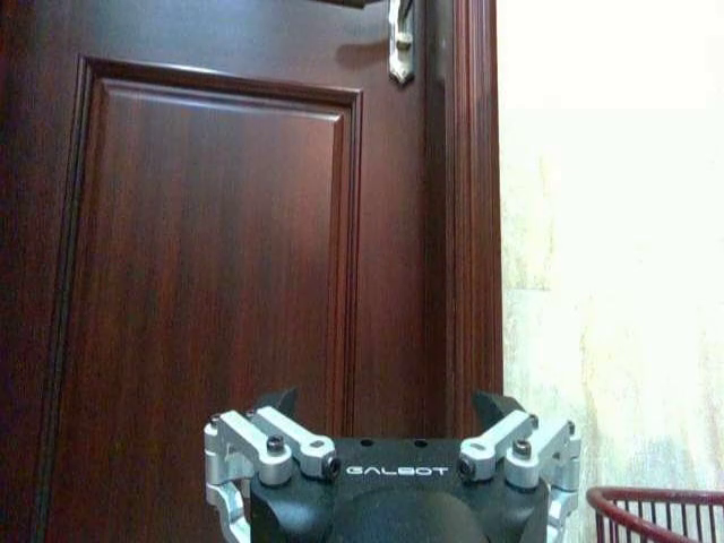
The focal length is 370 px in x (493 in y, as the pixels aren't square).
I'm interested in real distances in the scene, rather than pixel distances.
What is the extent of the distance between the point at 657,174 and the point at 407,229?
0.417 meters

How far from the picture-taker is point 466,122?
1.834ft

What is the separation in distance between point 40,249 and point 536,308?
0.746 m

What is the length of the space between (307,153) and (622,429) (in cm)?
59.5

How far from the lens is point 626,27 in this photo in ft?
2.046

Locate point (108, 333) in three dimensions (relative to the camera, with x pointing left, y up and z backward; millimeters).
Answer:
(393, -67, -546)

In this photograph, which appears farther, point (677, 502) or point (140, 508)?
point (140, 508)

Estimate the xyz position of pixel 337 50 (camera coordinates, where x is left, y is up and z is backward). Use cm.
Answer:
(5.5, 29.7, -64.6)

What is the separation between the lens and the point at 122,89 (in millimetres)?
584

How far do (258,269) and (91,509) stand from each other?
35.1 centimetres

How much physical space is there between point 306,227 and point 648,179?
1.864 feet

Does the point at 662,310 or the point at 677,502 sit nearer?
the point at 677,502

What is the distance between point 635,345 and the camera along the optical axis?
1.854 ft

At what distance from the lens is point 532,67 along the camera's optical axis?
0.594m

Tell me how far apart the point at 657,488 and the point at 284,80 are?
0.763m

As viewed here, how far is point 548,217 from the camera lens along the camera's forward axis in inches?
22.44

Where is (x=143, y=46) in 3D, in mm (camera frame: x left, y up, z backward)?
(369, 278, -593)

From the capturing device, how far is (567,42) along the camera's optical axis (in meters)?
0.607

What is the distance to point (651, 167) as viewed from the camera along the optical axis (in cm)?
60.1

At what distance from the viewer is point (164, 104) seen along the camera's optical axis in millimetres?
592
